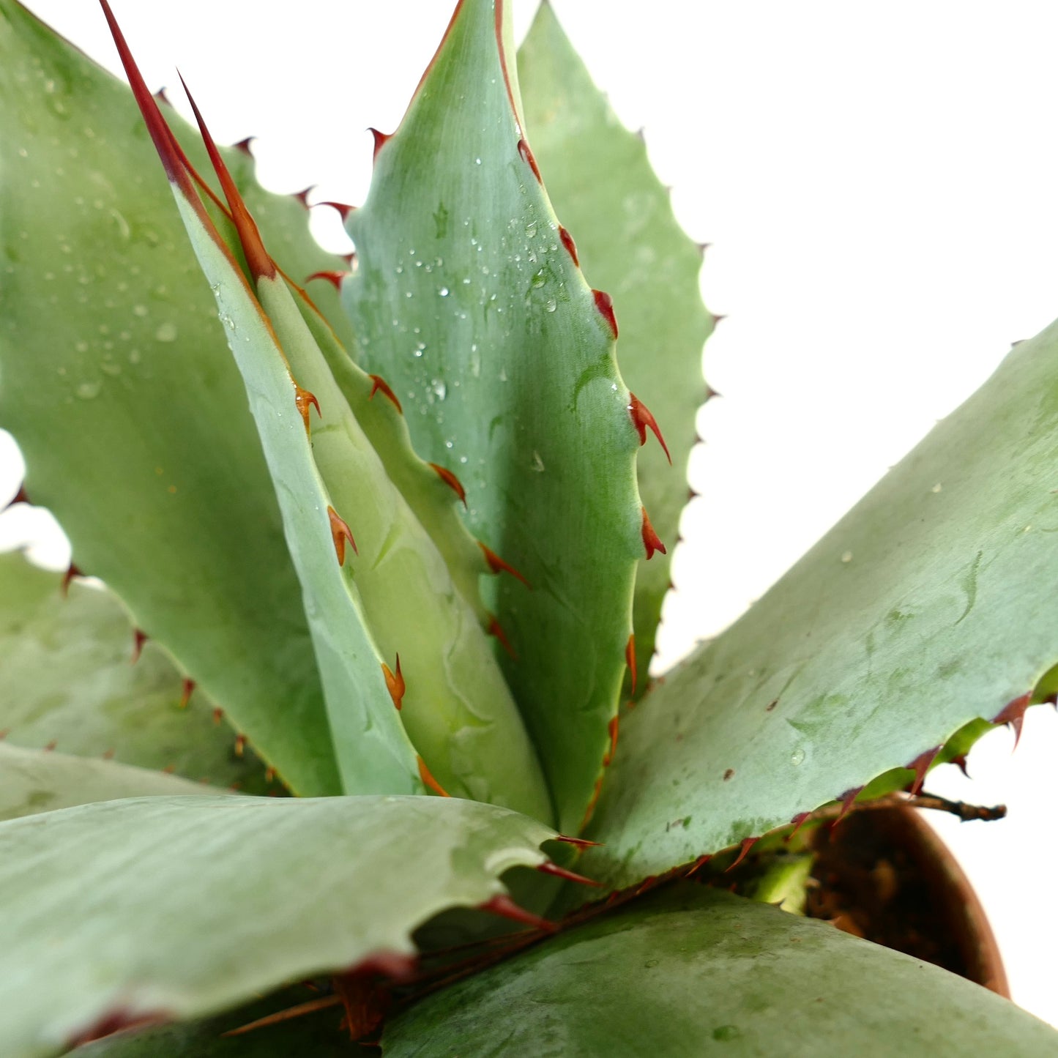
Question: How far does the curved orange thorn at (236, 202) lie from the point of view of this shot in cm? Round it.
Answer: The curved orange thorn at (236, 202) sits about 24 centimetres away.

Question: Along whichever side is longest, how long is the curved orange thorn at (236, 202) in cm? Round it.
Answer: Maybe 4 centimetres.

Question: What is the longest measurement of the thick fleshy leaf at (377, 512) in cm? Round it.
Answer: around 15 centimetres

